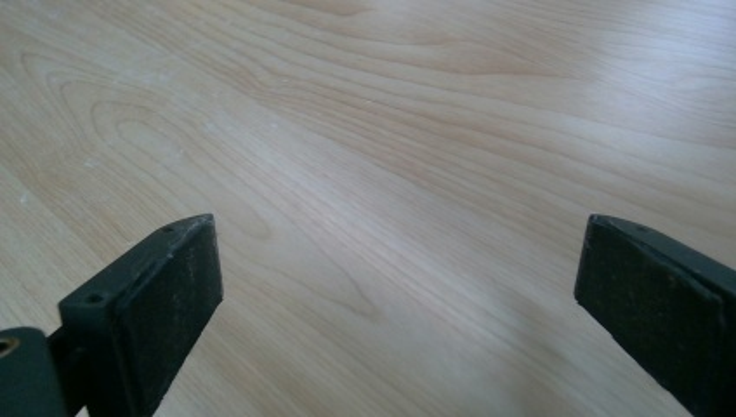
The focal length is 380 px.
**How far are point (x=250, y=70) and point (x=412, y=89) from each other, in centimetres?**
8.2 centimetres.

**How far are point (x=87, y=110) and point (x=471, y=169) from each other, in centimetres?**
18.5 centimetres.

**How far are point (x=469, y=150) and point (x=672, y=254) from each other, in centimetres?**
8.6 centimetres.

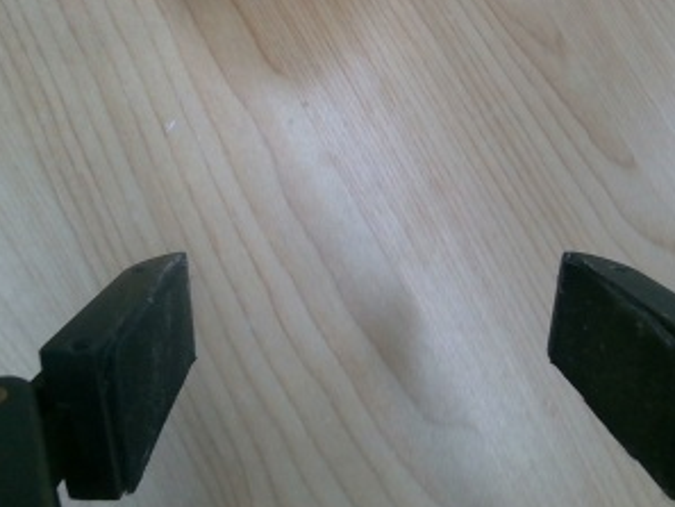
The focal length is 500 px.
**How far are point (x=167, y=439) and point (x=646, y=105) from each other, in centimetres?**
19.8 centimetres.

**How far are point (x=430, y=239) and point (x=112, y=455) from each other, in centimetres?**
12.0 centimetres.

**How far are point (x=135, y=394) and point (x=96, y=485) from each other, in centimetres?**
1.3 centimetres.

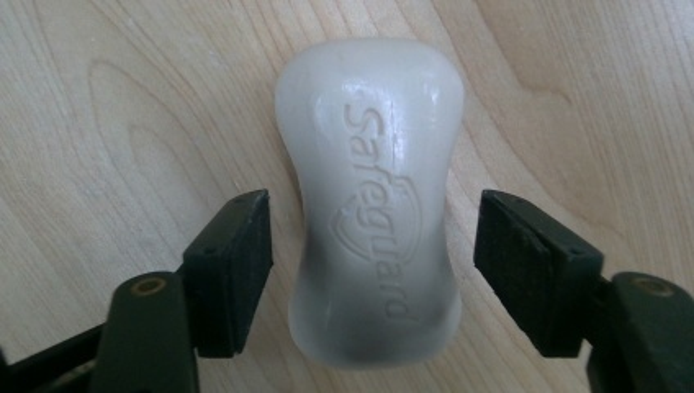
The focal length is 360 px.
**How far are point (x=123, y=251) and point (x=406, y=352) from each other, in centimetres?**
9.4 centimetres.

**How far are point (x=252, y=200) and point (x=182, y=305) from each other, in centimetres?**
3.1 centimetres.

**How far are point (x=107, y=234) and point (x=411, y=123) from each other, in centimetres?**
10.1 centimetres.

